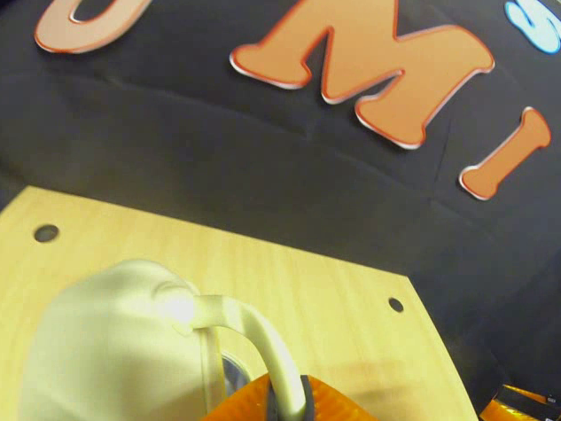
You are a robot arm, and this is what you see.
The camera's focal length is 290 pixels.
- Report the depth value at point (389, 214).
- Around 0.526 metres.
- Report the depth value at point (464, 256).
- Around 0.488 metres.
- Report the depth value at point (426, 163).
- Around 0.455 metres.
